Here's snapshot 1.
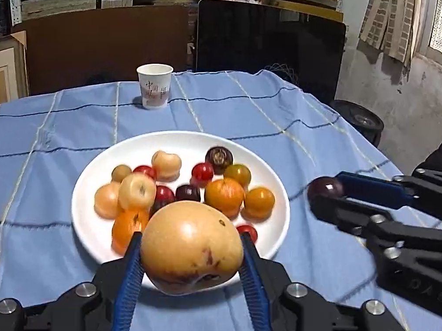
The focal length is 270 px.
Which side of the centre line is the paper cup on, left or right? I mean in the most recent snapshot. left
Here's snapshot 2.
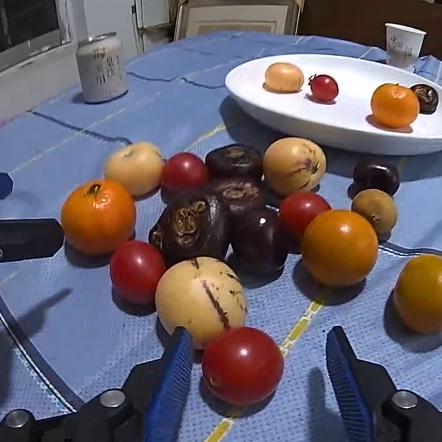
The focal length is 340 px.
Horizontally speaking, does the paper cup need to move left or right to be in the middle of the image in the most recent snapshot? left
